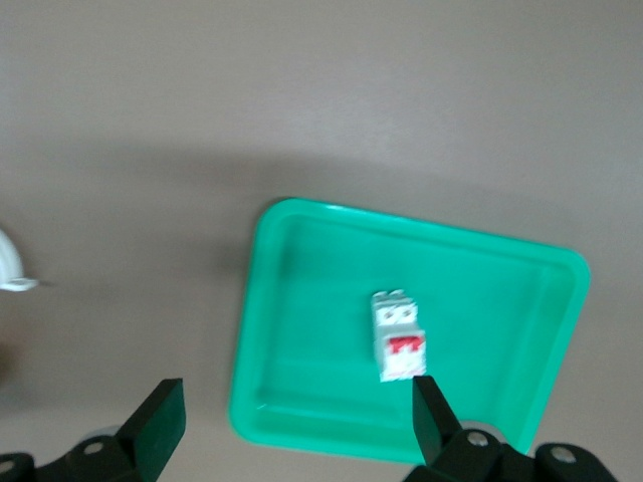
How far away from the viewer does pixel 126,35 sit?
[a] 33.5 cm [b] 20.5 cm
Answer: a
How far away from the viewer does pixel 617,190 sit?
[a] 39.1 cm [b] 72.5 cm [c] 21.1 cm
Answer: a
How far away from the viewer does pixel 163,221 sit?
[a] 143.9 cm [b] 73.4 cm [c] 37.5 cm [d] 281.9 cm
Answer: c
